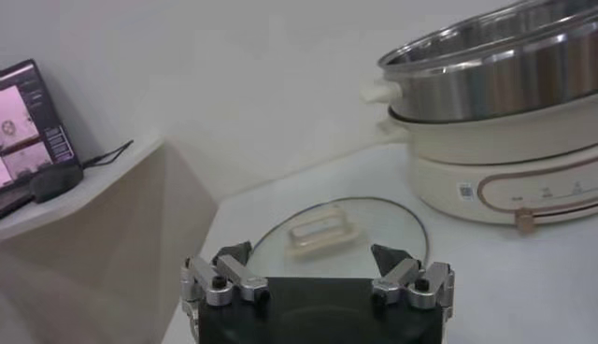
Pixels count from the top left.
* **pixel of the lid:** [322, 229]
* **the surface at [374, 195] camera depth (centimetres):** 55.0
* **the surface at [453, 255] range from camera (centimetres):** 36.7
